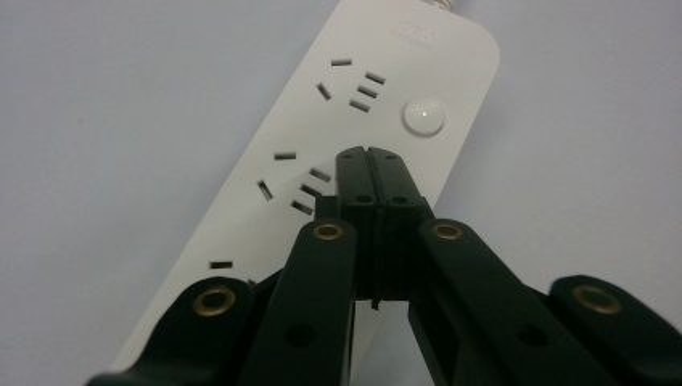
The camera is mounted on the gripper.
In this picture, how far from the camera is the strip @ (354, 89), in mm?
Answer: 130
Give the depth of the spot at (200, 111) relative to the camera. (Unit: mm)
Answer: 165
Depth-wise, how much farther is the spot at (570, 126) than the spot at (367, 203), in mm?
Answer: 73
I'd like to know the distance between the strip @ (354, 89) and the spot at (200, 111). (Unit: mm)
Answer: 80
